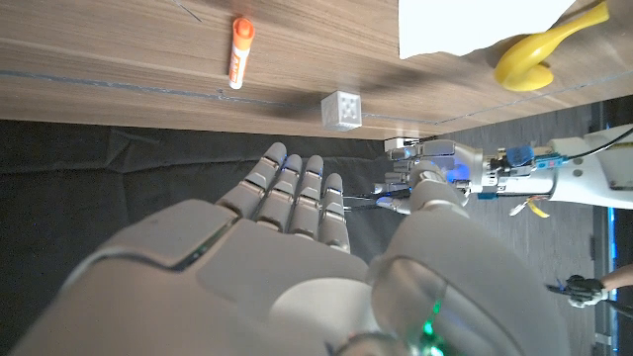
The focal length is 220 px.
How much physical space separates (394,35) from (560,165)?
26.3cm

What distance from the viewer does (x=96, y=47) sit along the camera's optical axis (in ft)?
0.766

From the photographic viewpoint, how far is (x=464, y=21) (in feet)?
0.726

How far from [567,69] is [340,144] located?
1.876 ft

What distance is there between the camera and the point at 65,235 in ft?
1.616

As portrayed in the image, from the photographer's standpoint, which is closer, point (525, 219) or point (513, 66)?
point (513, 66)

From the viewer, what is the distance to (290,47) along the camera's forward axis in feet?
0.833

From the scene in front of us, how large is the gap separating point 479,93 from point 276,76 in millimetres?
402

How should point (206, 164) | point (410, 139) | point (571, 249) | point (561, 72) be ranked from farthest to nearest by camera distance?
point (571, 249), point (410, 139), point (206, 164), point (561, 72)

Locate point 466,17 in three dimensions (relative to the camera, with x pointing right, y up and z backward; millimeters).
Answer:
(143, 153, -216)

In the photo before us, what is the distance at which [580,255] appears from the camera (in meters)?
1.263

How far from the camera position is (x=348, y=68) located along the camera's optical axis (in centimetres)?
31.1

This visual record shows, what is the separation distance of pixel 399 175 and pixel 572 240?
1651 mm

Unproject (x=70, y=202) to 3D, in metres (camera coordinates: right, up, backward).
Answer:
(-0.561, -0.034, -0.494)

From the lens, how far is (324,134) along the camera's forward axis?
2.460 ft

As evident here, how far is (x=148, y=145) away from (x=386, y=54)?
0.587 metres

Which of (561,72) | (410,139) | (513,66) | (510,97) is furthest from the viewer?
(410,139)

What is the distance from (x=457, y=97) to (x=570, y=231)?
148.6cm

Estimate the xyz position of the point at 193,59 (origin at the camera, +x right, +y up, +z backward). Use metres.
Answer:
(-0.154, 0.141, -0.266)

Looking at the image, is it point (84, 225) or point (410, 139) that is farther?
point (410, 139)

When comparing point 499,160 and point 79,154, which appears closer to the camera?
point 499,160

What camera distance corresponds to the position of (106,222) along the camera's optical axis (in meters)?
0.522

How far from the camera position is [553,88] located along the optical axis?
0.438 m
